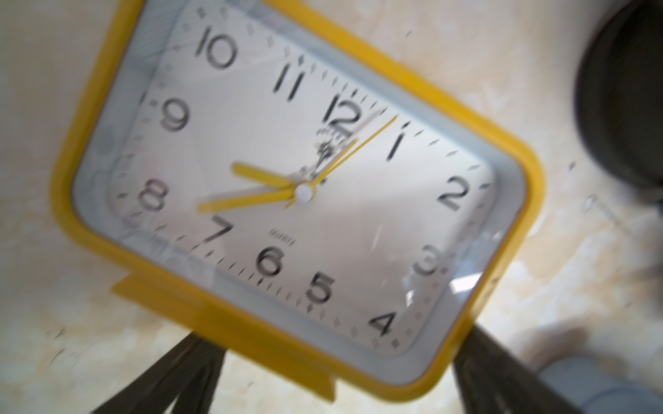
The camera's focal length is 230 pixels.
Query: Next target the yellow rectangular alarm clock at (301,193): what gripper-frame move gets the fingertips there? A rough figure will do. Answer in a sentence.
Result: I can touch the yellow rectangular alarm clock at (301,193) with my fingertips by moving 0.01 meters to the left, 0.05 meters up and 0.02 meters forward.
